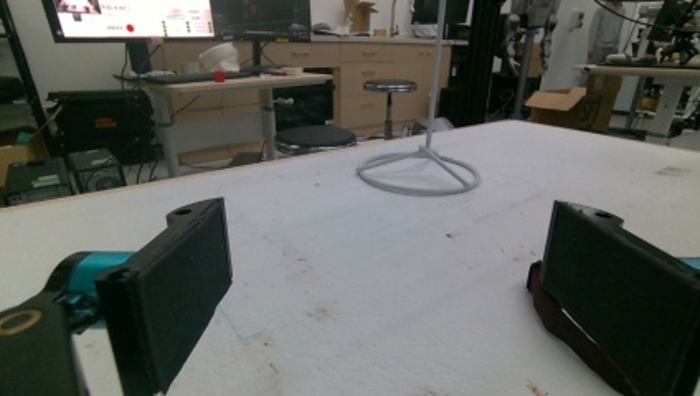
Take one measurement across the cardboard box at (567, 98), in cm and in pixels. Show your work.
Actual size: about 52.7 cm
Edge pixels: (532, 94), (613, 105)
Size in the image = sqrt((613 - 532)^2 + (105 - 94)^2) = 82 px
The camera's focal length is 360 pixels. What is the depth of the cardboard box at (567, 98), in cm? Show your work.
Distance from the camera = focal length * actual size / size in the image = 360 * 52.7 / 82 = 231.4 cm
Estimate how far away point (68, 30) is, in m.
1.258
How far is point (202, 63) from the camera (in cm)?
172.0
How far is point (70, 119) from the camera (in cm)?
216.3
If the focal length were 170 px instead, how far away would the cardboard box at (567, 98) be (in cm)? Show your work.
Distance from the camera = focal length * actual size / size in the image = 170 * 52.7 / 82 = 109.3 cm
